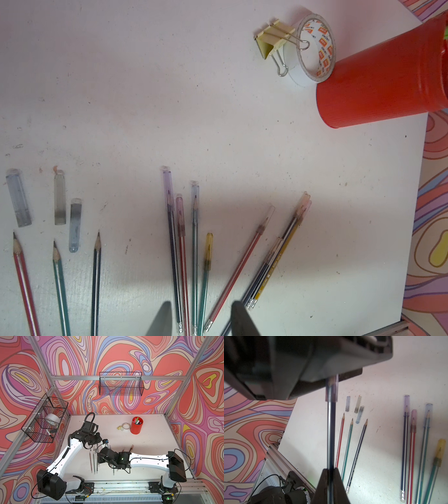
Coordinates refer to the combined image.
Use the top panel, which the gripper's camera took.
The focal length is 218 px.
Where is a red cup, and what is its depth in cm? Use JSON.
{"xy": [394, 74], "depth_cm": 28.1}
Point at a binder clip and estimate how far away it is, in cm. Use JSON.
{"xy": [271, 39], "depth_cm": 30.4}
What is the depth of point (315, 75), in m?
0.37
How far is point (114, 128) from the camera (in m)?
0.24
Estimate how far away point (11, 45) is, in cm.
20.0
